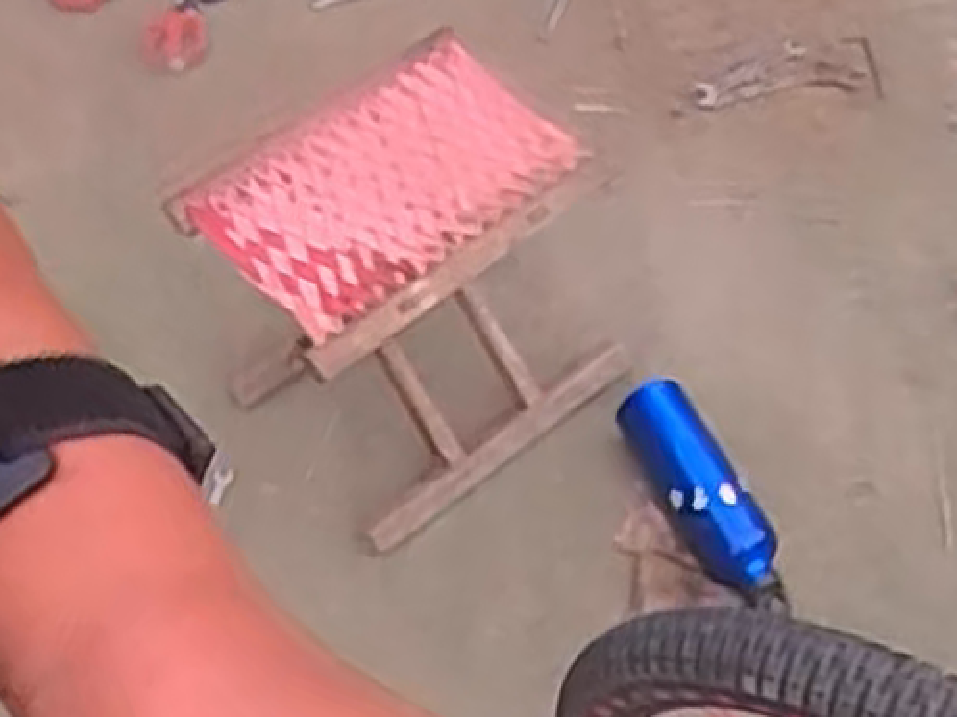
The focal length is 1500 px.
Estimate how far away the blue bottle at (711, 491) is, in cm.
137.5
